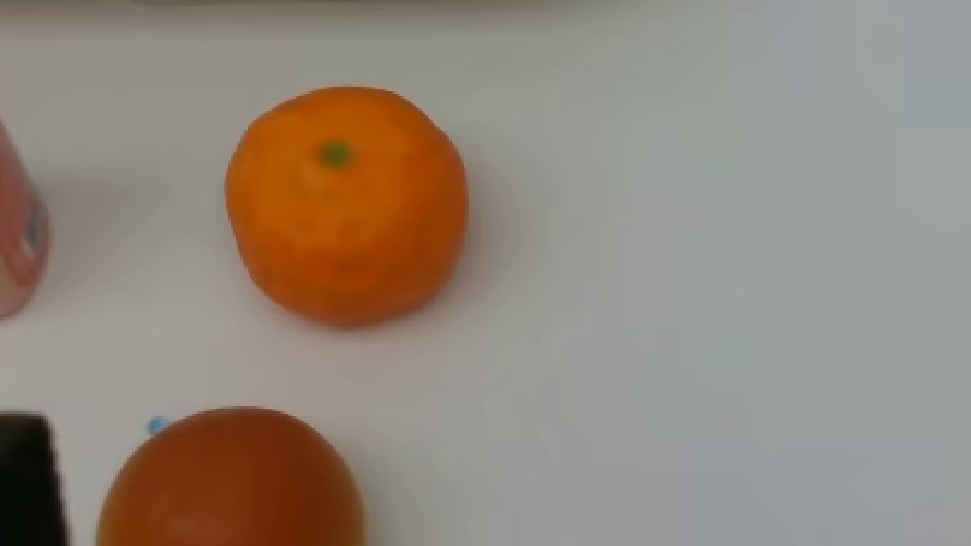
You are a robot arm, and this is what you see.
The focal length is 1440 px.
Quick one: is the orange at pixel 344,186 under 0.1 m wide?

Yes

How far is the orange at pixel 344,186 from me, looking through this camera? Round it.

~42 cm

